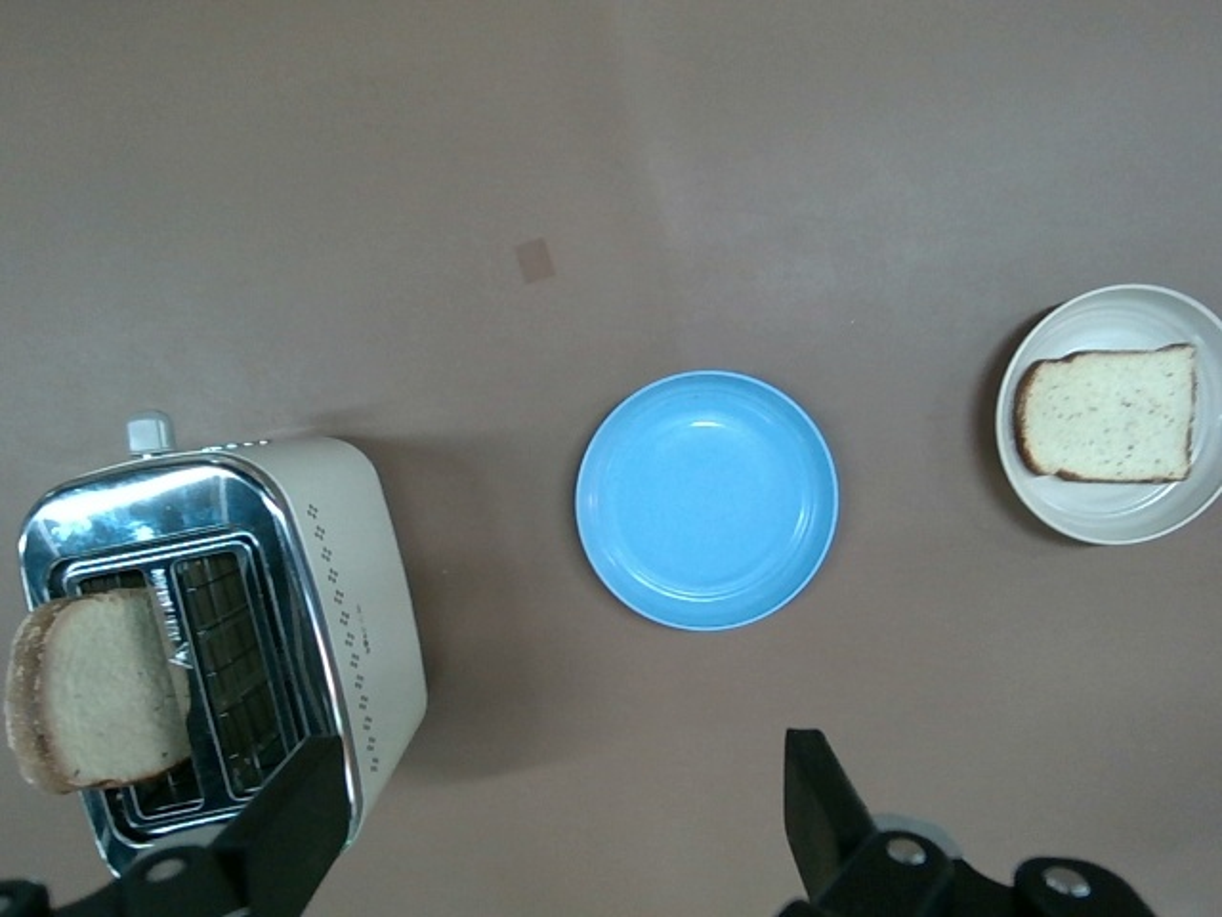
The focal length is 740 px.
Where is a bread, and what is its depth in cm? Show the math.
Position in the image: (1100, 415)
Edges: (1105, 352), (1105, 480)
Size in the image = 480 - 352 = 128 px
Physical size: about 9.8 cm
Depth = focal length * physical size / size in the image = 740 * 9.8 / 128 = 56.7 cm
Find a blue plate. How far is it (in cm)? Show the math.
Position in the image: (707, 478)
Edges: (577, 500), (837, 500)
Size in the image = 837 - 577 = 260 px
Physical size: about 19.9 cm
Depth = focal length * physical size / size in the image = 740 * 19.9 / 260 = 56.6 cm
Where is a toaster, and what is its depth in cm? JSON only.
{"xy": [260, 543], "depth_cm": 39.7}
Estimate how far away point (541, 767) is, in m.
0.60
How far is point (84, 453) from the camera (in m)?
0.57
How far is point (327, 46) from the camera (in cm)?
54.7
